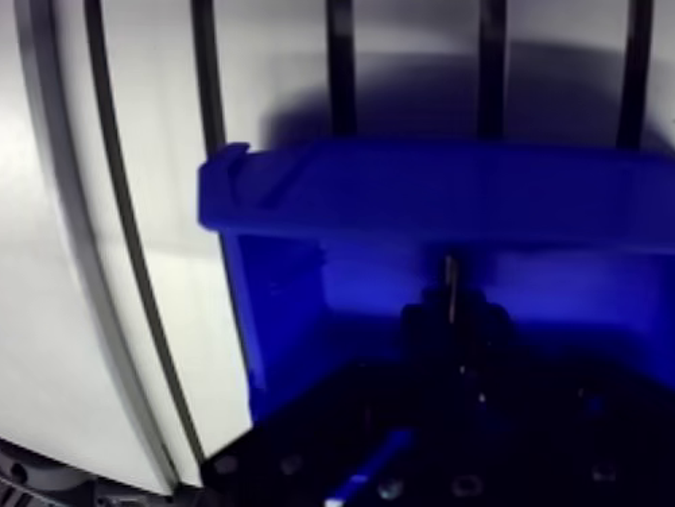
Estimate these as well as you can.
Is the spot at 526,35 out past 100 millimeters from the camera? yes
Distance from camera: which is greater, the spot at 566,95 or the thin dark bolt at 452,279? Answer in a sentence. Between the spot at 566,95 and the thin dark bolt at 452,279, the more distant from the lens is the thin dark bolt at 452,279.
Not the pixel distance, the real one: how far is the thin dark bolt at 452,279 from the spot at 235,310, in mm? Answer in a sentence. The segment joining the thin dark bolt at 452,279 and the spot at 235,310 has a length of 102 millimeters.
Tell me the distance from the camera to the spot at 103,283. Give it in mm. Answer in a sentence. In this image, the depth of the spot at 103,283 is roughly 239 millimeters.
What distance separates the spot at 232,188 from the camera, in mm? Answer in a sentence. In camera coordinates, the spot at 232,188 has a depth of 135 millimeters.
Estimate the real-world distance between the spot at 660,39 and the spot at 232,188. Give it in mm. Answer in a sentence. The distance from the spot at 660,39 to the spot at 232,188 is 144 millimeters.
